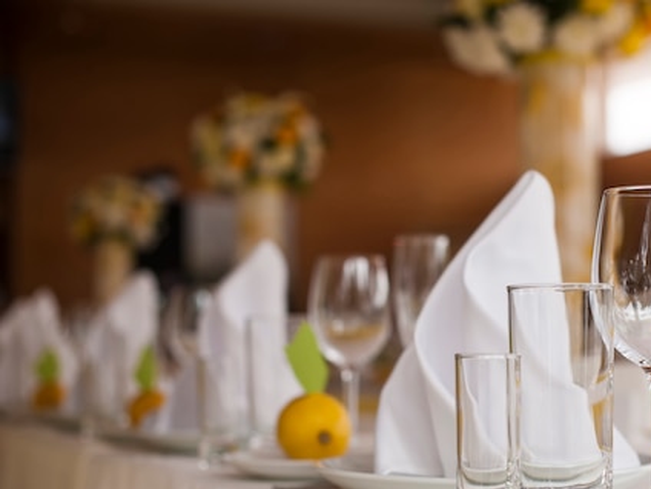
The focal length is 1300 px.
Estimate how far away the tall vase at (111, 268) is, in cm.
713.3
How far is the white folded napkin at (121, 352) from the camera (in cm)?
281.0
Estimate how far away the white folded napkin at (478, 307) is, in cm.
128.9
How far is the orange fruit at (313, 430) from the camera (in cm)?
159.0
